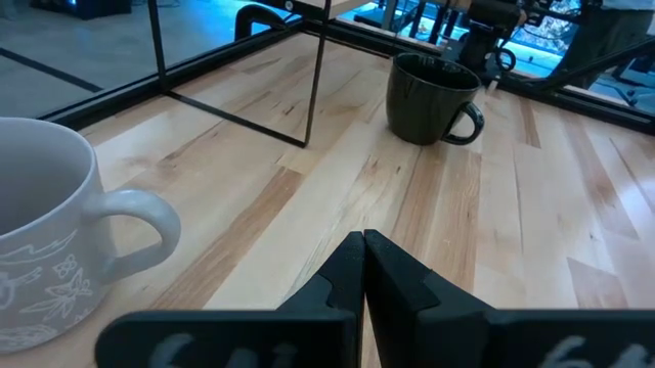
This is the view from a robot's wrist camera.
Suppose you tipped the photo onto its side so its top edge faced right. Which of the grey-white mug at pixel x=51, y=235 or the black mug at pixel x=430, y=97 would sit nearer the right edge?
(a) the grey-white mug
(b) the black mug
b
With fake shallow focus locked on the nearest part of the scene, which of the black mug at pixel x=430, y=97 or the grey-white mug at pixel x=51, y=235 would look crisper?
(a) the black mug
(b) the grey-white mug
b
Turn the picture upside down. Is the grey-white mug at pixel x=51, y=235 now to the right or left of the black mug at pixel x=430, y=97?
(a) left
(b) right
b
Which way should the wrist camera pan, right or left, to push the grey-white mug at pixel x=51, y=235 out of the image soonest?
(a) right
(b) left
a
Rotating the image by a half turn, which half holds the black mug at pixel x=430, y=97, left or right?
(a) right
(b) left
b
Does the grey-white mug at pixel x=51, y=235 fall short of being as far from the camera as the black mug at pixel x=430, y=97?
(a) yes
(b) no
a
